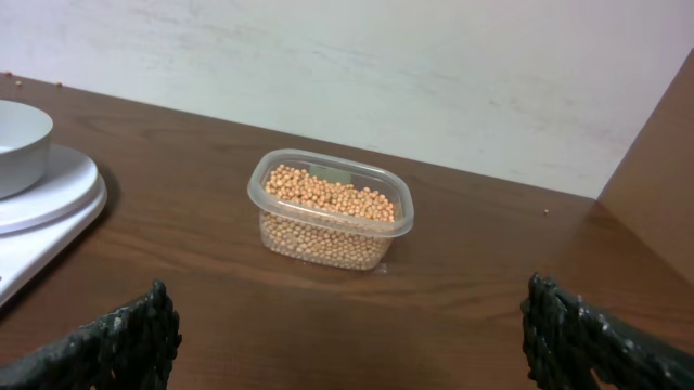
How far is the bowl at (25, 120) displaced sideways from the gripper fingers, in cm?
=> To be in line with the bowl at (25, 120), the fingertips should slide 28.0 centimeters to the left.
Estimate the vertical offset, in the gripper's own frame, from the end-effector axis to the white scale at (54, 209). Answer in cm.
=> The gripper's vertical error to the white scale at (54, 209), expressed in its own frame, is 5.7 centimeters down.
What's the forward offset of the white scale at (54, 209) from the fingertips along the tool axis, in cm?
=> Moving straight along its axis, the tool tip reaches the level of the white scale at (54, 209) after 17.5 centimeters.
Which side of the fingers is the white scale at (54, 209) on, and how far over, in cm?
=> The off-center distance of the white scale at (54, 209) from the gripper centerline is 23.3 centimeters to the left.
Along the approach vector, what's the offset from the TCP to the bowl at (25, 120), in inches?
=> Measured along the approach axis, the fingertips are short of the bowl at (25, 120) by 9.1 inches.
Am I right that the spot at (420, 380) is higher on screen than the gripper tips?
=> No.
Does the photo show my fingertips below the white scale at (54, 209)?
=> Yes.
